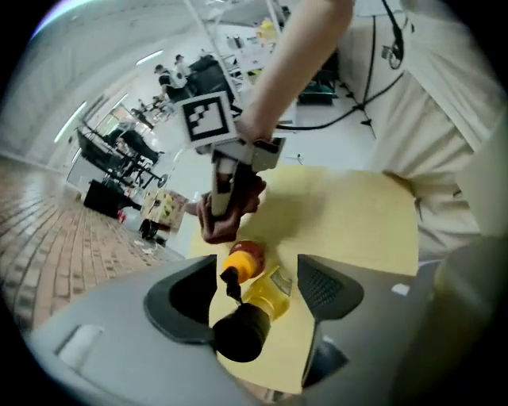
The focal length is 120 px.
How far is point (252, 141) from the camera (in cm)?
17.3
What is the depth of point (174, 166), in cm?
196.3
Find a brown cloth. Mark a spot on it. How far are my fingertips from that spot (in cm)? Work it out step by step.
Where the fingertips would meet: pixel (264, 254), depth ≈ 11.0 cm
Brown cloth: pixel (217, 230), depth ≈ 19.9 cm
Forward = object depth - fingertip depth = 19.9 - 11.0 = 8.9 cm
Right of the fingertips ≈ -7.4 cm
Down from the fingertips ≈ 0.1 cm
Distance = √(forward² + right² + down²) = √(8.9² + (-7.4)² + 0.1²) = 11.6 cm
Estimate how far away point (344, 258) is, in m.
0.197
